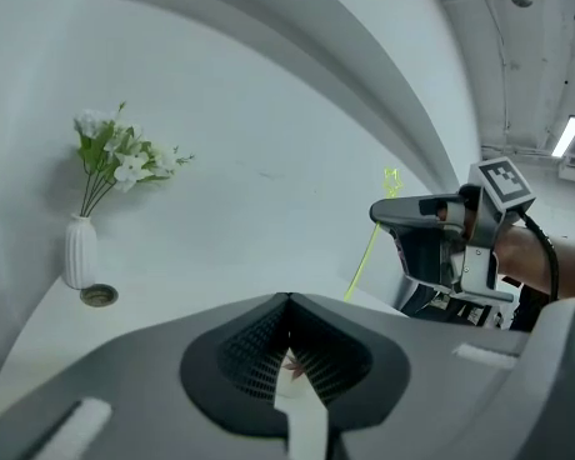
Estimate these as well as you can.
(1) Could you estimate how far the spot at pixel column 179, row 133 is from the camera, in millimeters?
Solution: 314 millimeters
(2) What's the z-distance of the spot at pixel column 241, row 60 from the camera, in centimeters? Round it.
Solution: 32 centimeters
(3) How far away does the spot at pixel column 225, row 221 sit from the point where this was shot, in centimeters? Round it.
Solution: 43 centimeters
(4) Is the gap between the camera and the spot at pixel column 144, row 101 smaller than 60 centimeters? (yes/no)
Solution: Yes
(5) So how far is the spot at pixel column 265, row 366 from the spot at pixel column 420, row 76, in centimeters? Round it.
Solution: 85 centimeters
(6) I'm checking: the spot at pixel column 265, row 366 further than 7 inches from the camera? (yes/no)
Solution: No
